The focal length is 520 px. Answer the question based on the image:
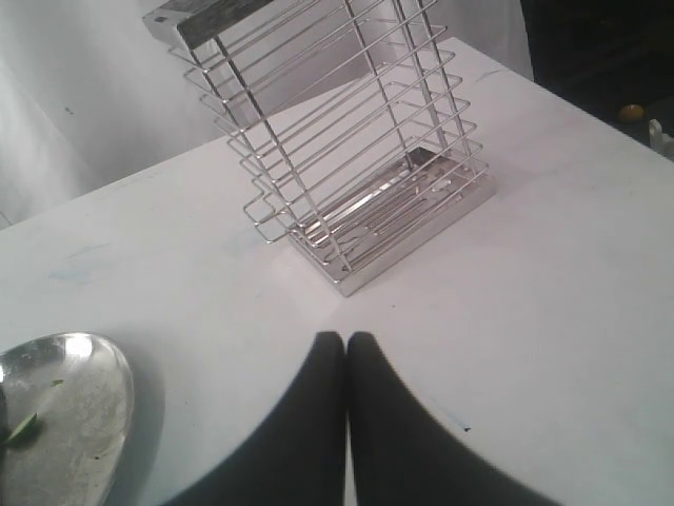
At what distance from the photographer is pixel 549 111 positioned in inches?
19.54

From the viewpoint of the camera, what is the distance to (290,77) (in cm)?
78.2

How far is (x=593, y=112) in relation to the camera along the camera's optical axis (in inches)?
67.85

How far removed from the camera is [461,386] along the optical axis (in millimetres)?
305

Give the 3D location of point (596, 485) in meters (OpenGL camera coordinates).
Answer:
(0.120, -0.118, -0.242)

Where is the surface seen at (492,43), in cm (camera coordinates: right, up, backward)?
(24.4, 29.1, -81.5)

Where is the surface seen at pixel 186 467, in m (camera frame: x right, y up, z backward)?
(-0.093, -0.147, -0.326)

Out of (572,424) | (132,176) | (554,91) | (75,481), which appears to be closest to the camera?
(572,424)

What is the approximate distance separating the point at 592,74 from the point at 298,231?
182.4 centimetres

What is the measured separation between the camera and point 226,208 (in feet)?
1.88

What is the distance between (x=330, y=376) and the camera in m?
0.09

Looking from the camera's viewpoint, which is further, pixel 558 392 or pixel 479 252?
pixel 479 252

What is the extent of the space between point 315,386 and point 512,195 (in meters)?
0.37

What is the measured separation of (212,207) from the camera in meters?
0.59

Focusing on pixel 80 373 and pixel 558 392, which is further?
pixel 80 373

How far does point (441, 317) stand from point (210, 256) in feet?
0.83

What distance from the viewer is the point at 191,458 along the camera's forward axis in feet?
1.08

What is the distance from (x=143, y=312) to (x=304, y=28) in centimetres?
45.6

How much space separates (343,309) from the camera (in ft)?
1.27

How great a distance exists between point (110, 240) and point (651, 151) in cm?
55.0

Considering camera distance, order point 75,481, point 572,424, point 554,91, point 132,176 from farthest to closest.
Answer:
point 554,91
point 132,176
point 75,481
point 572,424

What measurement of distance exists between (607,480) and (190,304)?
1.107ft

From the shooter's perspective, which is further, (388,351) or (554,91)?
(554,91)
